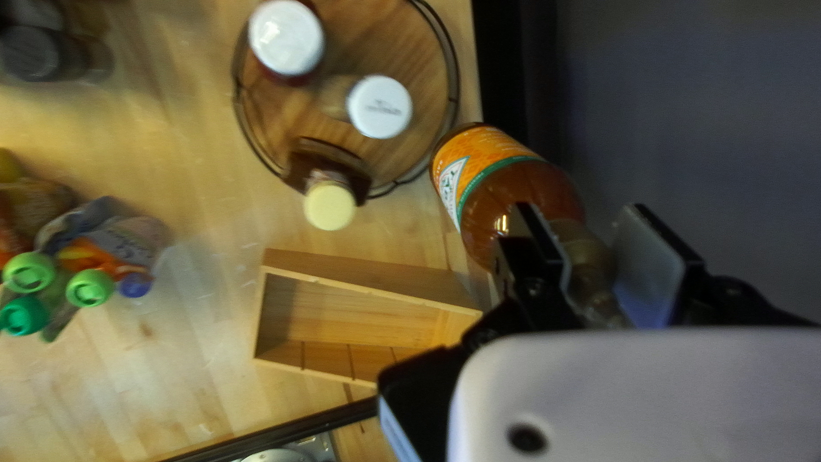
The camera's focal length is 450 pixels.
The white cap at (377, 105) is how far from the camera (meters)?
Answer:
0.298
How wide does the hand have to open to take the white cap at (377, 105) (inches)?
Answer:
1.6
